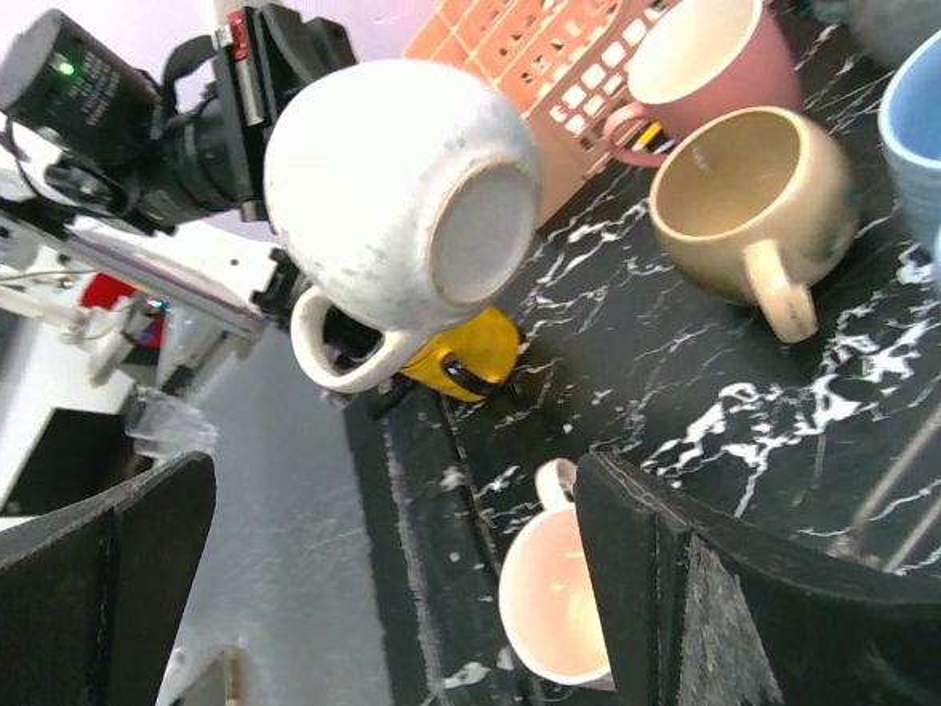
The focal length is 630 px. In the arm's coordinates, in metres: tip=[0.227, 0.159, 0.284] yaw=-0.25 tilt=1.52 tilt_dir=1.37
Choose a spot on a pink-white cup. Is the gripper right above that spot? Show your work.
Pink-white cup: at (548, 601)
Going straight down, the gripper lands at: (792, 647)
Error right in the image ≈ -0.098 m
Error up in the image ≈ 0.032 m
Image right, in the arm's axes = (cos(yaw), sin(yaw)) = (cos(-0.25), sin(-0.25)) = (0.969, -0.247)
Image up, in the arm's axes = (-sin(yaw), cos(yaw)) = (0.247, 0.969)
Move = error right × image right + error up × image up = -0.098 × (0.969, -0.247) + 0.032 × (0.247, 0.969) = (-0.087, 0.055) m
Target = tip + move = (0.227, 0.159) + (-0.087, 0.055) = (0.140, 0.214) m
Length of the move = √((-0.087)² + 0.055²) = 0.103 m
Lined up (within 0.02 m)? 0.103 ≥ 0.02, so no
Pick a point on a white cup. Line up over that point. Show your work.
White cup: at (405, 167)
Going straight down, the gripper lands at: (792, 647)
Error right in the image ≈ 0.012 m (measured parallel to the ground, though from here the point appears left of the landing spot)
Error up in the image ≈ 0.093 m
Image right, in the arm's axes = (cos(yaw), sin(yaw)) = (cos(-0.25), sin(-0.25)) = (0.969, -0.247)
Image up, in the arm's axes = (-sin(yaw), cos(yaw)) = (0.247, 0.969)
Move = error right × image right + error up × image up = 0.012 × (0.969, -0.247) + 0.093 × (0.247, 0.969) = (0.035, 0.087) m
Target = tip + move = (0.227, 0.159) + (0.035, 0.087) = (0.262, 0.246) m
Length of the move = √(0.035² + 0.087²) = 0.094 m
Already lined up (within 0.02 m)? 0.094 ≥ 0.02, so no
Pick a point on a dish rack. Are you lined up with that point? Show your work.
Dish rack: at (573, 71)
Going straight down, the gripper lands at: (792, 647)
Error right in the image ≈ 0.008 m (measured parallel to the ground, though from here the point appears left of the landing spot)
Error up in the image ≈ 0.410 m
Image right, in the arm's axes = (cos(yaw), sin(yaw)) = (cos(-0.25), sin(-0.25)) = (0.969, -0.247)
Image up, in the arm's axes = (-sin(yaw), cos(yaw)) = (0.247, 0.969)
Move = error right × image right + error up × image up = 0.008 × (0.969, -0.247) + 0.410 × (0.247, 0.969) = (0.109, 0.395) m
Target = tip + move = (0.227, 0.159) + (0.109, 0.395) = (0.336, 0.554) m
Length of the move = √(0.109² + 0.395²) = 0.410 m
Lined up (within 0.02 m)? 0.410 ≥ 0.02, so no
